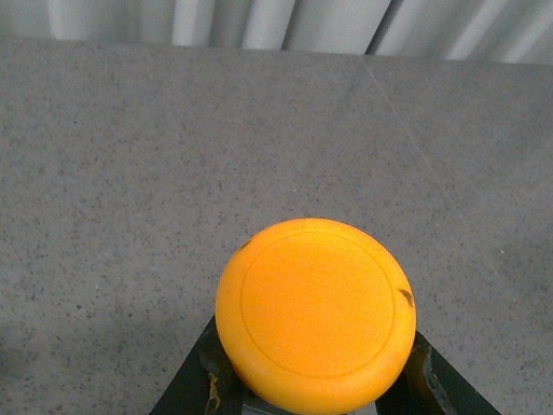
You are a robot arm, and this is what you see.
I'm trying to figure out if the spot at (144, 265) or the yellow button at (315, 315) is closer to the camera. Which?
The yellow button at (315, 315)

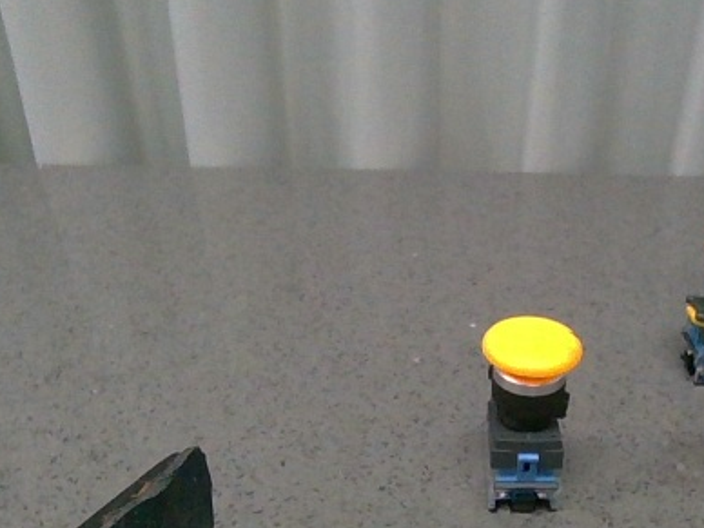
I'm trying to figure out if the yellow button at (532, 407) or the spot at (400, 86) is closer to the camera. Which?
The yellow button at (532, 407)

